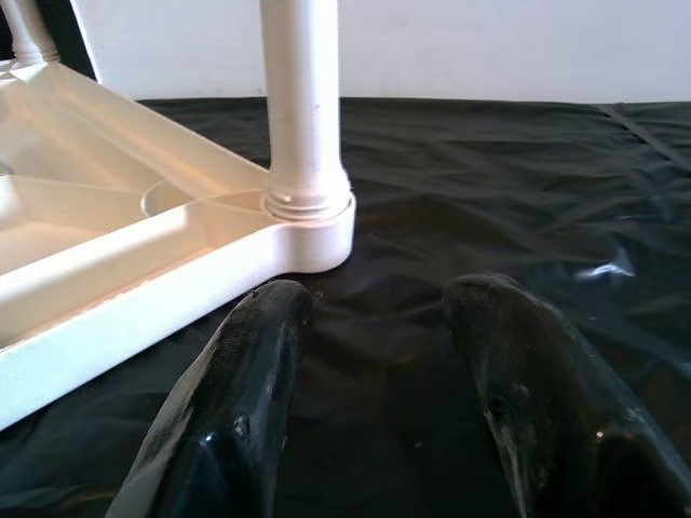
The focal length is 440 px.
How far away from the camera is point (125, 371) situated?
0.161 meters

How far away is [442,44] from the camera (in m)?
0.487

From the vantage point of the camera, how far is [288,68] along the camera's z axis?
0.162 m

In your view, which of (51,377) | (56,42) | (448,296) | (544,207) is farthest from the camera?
(56,42)

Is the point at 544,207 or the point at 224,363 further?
the point at 544,207

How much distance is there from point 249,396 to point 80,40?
547 millimetres

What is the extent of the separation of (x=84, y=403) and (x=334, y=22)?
0.161 meters

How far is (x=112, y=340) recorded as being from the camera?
152 millimetres

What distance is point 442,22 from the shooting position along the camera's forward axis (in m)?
0.475

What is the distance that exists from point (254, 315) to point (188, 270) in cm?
9.4

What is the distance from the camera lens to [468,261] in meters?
0.211

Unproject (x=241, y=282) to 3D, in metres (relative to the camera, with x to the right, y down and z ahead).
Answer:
(-0.043, 0.013, 0.181)

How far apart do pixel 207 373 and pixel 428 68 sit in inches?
19.89

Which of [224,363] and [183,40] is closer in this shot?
[224,363]

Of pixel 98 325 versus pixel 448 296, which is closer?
pixel 448 296

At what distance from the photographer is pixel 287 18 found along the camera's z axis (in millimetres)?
152

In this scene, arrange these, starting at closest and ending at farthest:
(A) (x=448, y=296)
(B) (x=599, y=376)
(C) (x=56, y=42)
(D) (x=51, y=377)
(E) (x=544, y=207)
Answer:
(B) (x=599, y=376), (A) (x=448, y=296), (D) (x=51, y=377), (E) (x=544, y=207), (C) (x=56, y=42)

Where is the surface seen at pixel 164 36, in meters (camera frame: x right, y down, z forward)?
(-0.199, -0.240, 0.484)

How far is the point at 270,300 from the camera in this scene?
84mm

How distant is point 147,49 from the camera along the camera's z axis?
0.491m

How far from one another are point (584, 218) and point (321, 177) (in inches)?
6.11

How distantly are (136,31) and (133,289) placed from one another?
0.447 m

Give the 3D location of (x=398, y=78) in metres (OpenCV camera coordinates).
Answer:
(0.063, -0.201, 0.505)
